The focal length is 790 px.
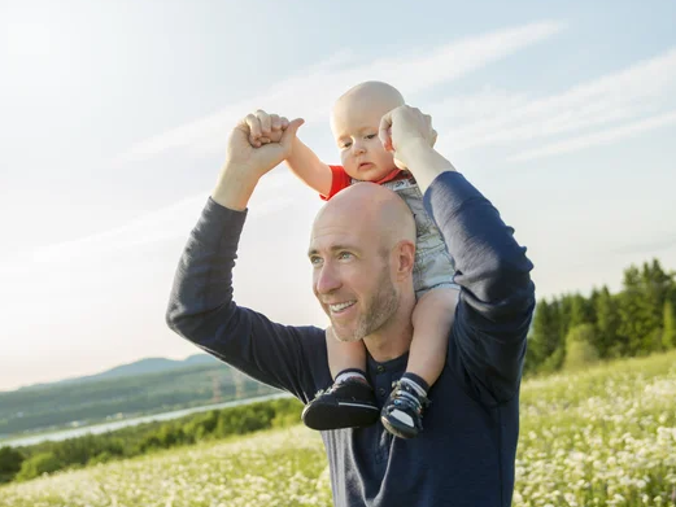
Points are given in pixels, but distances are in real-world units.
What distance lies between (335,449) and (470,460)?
564 mm

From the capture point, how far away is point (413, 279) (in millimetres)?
3009

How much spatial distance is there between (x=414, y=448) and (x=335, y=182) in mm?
1328

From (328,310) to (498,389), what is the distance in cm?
60

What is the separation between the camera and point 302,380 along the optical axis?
10.1ft

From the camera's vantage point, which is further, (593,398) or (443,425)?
(593,398)

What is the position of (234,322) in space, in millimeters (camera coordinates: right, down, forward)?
(-385, 255, 2915)

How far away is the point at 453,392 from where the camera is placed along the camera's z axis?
2.57 metres

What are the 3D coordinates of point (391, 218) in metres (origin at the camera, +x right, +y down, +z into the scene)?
(0.18, -0.12, 2.64)

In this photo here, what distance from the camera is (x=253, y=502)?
24.9ft

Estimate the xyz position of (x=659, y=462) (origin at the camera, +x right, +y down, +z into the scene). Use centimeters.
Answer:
(266, 173, 651)

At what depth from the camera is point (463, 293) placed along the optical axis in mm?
2310

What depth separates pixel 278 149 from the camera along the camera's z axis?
9.21ft

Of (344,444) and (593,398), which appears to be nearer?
(344,444)

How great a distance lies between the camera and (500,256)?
7.00ft

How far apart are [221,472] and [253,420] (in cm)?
1562

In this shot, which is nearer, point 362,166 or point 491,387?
point 491,387

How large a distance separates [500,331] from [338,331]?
22.6 inches

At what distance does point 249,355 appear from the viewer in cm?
297

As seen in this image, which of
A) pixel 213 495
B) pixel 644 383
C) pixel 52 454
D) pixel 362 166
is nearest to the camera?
pixel 362 166

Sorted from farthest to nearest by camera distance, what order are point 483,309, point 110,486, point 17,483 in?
point 17,483, point 110,486, point 483,309

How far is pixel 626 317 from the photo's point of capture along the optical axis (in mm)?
56754

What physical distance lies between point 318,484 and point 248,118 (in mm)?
5558
